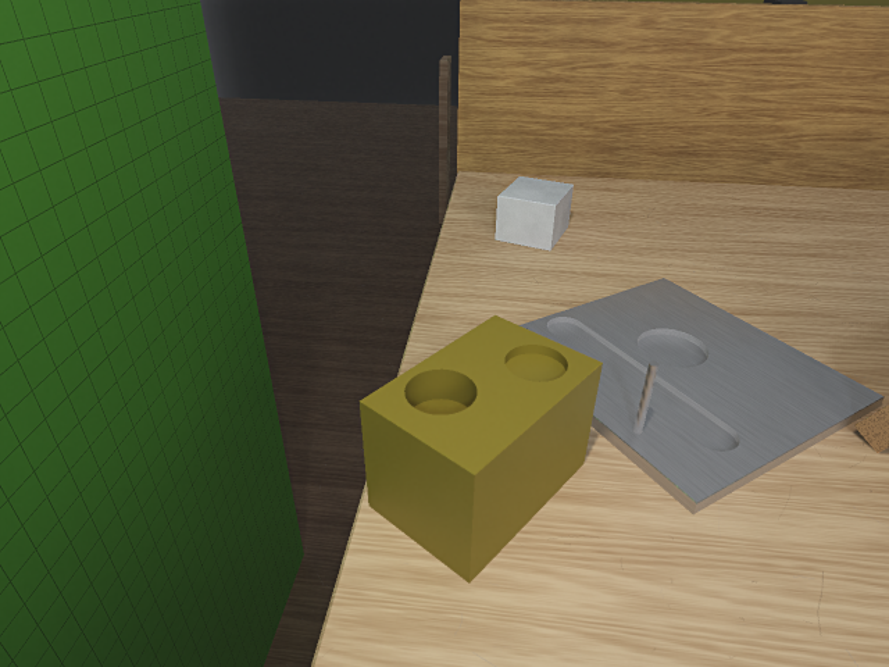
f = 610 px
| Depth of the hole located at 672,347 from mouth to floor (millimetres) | 5 millimetres |
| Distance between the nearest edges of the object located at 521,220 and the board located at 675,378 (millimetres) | 104 millimetres |
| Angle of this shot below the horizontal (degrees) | 33° |
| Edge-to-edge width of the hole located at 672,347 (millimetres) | 50 millimetres |
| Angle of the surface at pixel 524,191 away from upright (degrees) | 90° |
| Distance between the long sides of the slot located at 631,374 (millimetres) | 29 millimetres |
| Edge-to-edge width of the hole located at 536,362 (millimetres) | 33 millimetres |
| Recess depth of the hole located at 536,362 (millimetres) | 6 millimetres |
